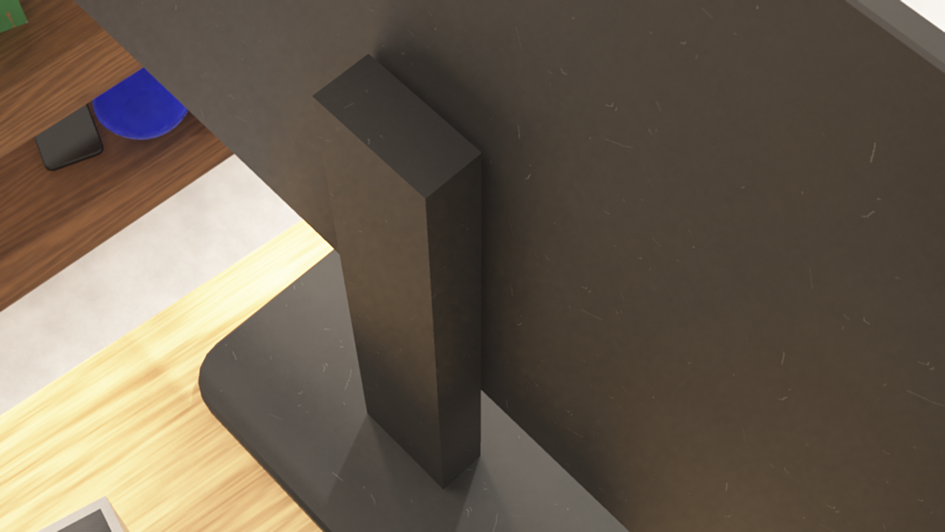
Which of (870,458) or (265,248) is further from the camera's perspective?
(265,248)

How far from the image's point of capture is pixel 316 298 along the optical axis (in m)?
0.747

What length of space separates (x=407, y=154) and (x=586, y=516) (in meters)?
0.282

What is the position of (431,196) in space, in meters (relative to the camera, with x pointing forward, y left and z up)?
(0.463, 0.013, 0.022)

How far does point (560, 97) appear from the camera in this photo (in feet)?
1.331

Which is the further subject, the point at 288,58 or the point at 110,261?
the point at 110,261

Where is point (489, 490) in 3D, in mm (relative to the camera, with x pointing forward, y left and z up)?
(697, -8, -108)

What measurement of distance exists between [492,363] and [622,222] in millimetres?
190

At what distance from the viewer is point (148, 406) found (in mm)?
729

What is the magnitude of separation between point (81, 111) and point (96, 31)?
26.4cm

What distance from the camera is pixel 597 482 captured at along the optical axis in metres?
0.600

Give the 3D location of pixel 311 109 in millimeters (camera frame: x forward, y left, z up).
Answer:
(573, 64, 62)

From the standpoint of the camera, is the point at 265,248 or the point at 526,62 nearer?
the point at 526,62

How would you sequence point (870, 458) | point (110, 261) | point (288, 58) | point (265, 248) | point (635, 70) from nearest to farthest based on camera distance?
point (635, 70)
point (870, 458)
point (288, 58)
point (265, 248)
point (110, 261)

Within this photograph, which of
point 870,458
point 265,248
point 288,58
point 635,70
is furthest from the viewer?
point 265,248

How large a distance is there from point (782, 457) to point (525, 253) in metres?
0.113

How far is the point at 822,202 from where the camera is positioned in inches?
13.36

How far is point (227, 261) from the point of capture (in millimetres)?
1756

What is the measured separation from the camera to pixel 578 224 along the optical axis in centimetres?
45.1

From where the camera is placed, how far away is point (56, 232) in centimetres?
176.5

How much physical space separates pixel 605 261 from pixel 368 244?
11.5cm

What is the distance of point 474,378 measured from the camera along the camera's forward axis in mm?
618

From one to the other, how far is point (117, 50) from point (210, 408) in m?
0.952
